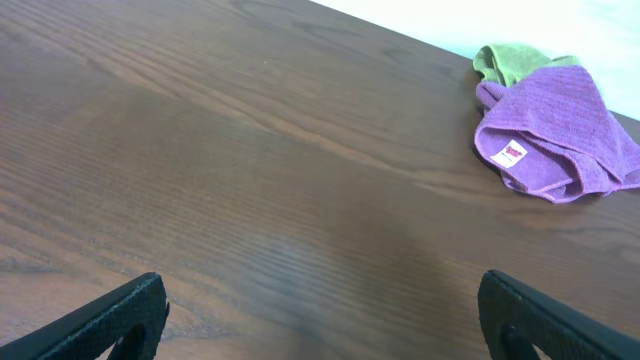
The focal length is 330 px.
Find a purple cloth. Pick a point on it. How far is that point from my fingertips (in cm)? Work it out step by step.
Where the fingertips would meet: at (316, 297), depth ~ 9.5 cm
Purple cloth: at (572, 158), depth ~ 33.5 cm
Forward = object depth - fingertip depth = 33.5 - 9.5 = 24.0 cm
Right of the fingertips ~ 26.7 cm
Down from the fingertips ~ -5.6 cm
Distance = sqrt(forward**2 + right**2 + down**2) = sqrt(24.0**2 + 26.7**2 + (-5.6)**2) = 36.3 cm
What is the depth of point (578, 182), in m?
0.343
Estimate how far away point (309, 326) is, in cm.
20.9
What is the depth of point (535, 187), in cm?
34.5
